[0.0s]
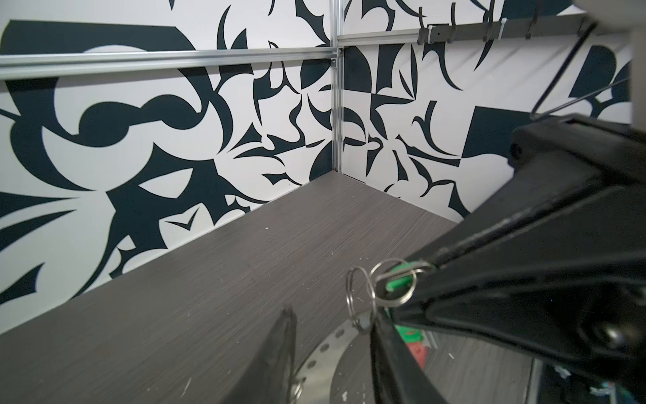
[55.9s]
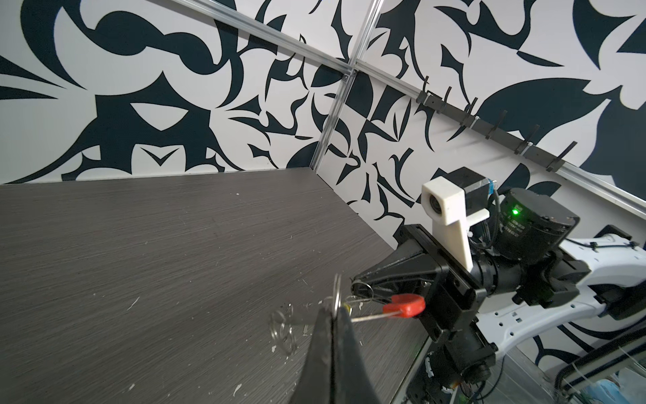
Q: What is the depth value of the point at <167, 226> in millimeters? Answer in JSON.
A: {"estimate_mm": 506}
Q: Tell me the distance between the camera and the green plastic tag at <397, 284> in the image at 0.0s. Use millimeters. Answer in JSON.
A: {"estimate_mm": 84}
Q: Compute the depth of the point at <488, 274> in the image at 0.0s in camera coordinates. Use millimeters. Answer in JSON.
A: {"estimate_mm": 70}
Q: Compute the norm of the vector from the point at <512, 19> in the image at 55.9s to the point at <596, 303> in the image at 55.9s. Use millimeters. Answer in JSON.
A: {"estimate_mm": 633}
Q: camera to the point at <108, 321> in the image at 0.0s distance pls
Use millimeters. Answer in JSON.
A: {"estimate_mm": 436}
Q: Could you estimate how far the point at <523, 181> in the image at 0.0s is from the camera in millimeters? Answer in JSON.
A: {"estimate_mm": 83}
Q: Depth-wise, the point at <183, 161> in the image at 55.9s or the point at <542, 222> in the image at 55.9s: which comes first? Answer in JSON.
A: {"estimate": "point at <542, 222> in the image at 55.9s"}
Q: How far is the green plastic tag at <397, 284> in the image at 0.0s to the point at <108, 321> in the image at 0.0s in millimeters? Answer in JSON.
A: {"estimate_mm": 610}
